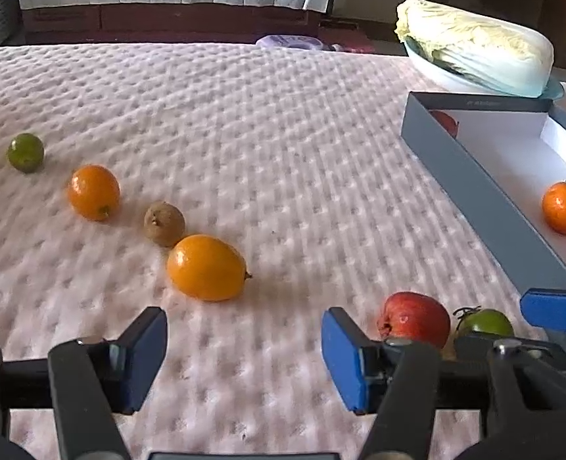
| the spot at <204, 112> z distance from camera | 15.9 inches |
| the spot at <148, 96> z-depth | 16.4 inches |
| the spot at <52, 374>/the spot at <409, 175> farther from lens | the spot at <409, 175> |
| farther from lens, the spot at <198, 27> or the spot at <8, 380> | the spot at <198, 27> |
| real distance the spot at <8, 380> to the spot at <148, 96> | 14.7 inches |
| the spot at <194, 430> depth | 7.5 inches |
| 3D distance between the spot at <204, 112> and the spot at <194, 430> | 11.2 inches |
